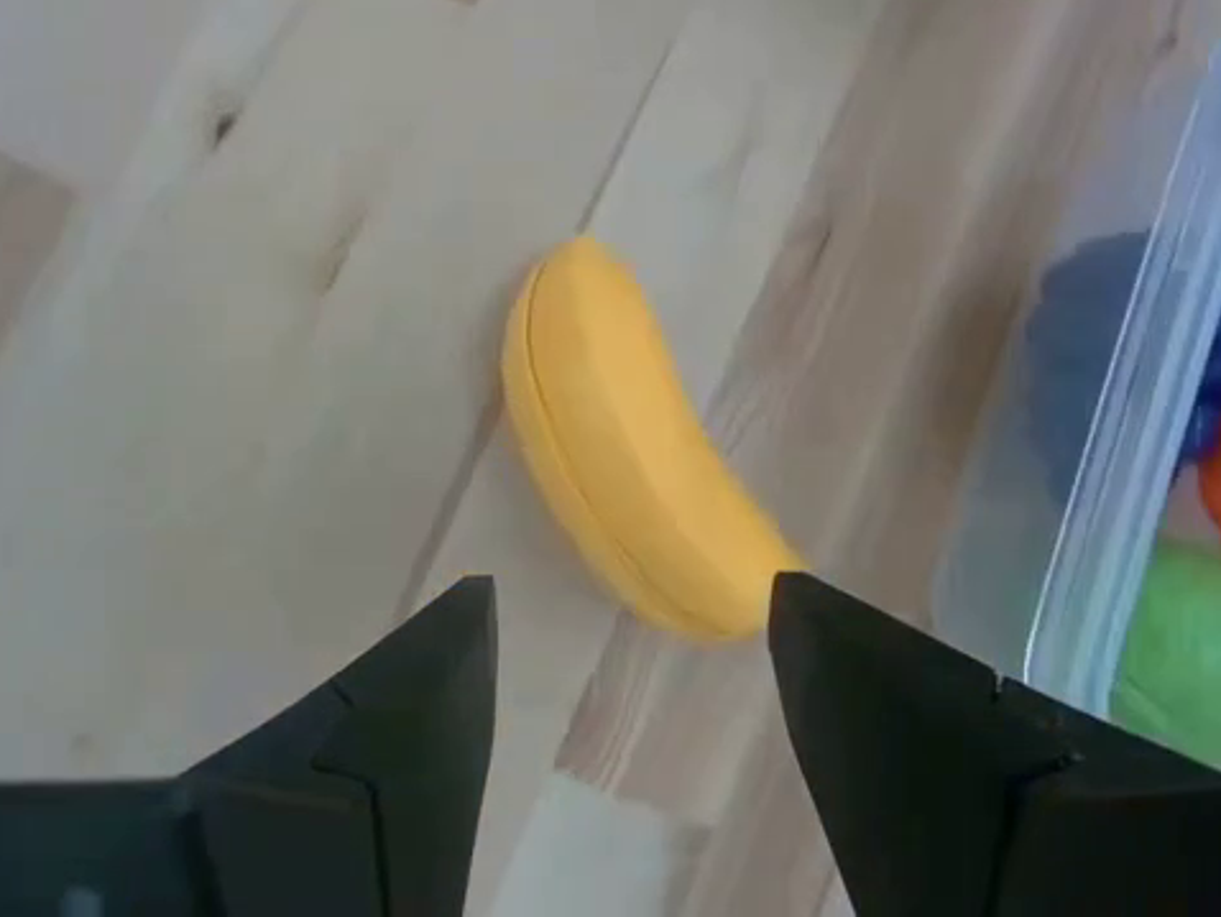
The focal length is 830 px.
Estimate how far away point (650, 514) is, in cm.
16.1
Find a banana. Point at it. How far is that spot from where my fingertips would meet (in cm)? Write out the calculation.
Where the fingertips would meet: at (638, 603), depth ≈ 10.9 cm
Banana: at (683, 545), depth ≈ 16.3 cm
Ahead = object depth - fingertip depth = 16.3 - 10.9 = 5.4 cm
Right of the fingertips ≈ 1.4 cm
Down from the fingertips ≈ -0.2 cm
Straight-line distance = √(ahead² + right² + down²) = √(5.4² + 1.4² + (-0.2)²) = 5.6 cm
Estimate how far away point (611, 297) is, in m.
0.16
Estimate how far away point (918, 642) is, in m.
0.08
